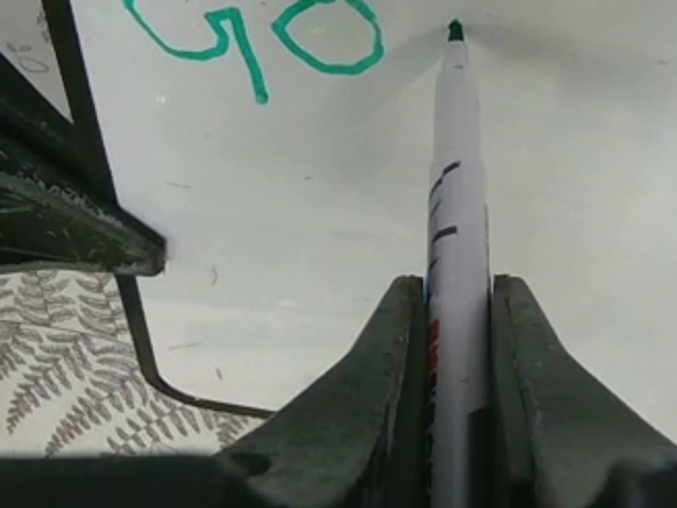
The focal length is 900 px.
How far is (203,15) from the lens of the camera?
7.20 inches

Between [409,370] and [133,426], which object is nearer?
[409,370]

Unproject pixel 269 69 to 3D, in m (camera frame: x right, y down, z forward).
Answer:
(-0.014, -0.039, 0.191)

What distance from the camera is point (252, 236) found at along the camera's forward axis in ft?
0.795

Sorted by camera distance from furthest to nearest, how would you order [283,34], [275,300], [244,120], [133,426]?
[133,426] → [275,300] → [244,120] → [283,34]

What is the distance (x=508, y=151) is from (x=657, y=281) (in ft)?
0.200

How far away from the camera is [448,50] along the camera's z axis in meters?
0.174

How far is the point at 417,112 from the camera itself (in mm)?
194

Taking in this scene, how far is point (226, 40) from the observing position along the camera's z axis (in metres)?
0.187

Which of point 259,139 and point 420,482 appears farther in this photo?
point 259,139

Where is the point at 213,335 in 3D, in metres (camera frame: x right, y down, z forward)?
(-0.038, 0.025, 0.289)

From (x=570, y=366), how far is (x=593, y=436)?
2.1 centimetres

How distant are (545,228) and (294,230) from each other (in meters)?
0.066

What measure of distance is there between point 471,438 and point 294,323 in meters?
0.171

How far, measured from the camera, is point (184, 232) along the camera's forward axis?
0.245 metres

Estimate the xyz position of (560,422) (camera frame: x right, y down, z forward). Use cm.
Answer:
(2.1, 1.6, 8.5)

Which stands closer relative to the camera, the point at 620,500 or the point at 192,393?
the point at 620,500

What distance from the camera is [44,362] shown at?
354 millimetres

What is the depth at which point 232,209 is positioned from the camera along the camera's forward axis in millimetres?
234

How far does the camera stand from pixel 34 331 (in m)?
0.353

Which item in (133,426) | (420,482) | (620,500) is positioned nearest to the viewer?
(620,500)

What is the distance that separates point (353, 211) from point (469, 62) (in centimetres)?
6.4
